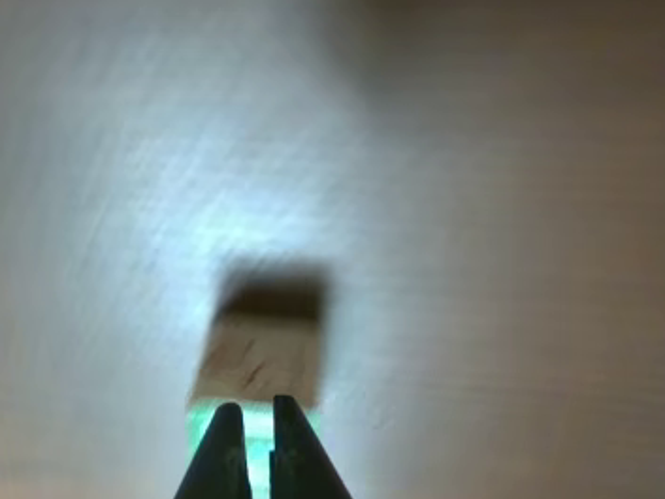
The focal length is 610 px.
Quick one: the point at (596,228) or the point at (356,57), which is farther out from the camera?
The point at (596,228).

The point at (153,46) is how far from the camera?
12.1 cm.

I'm wondering how far the point at (383,206) is from the point at (596,228).
4.7 cm.

the point at (383,206) or the point at (432,481) nearer to camera
The point at (383,206).

How much distance separates the camera from the point at (419,385)?
17.4 cm.

Please estimate how far the point at (174,375) lies from the point at (432,481).
8.6 cm.

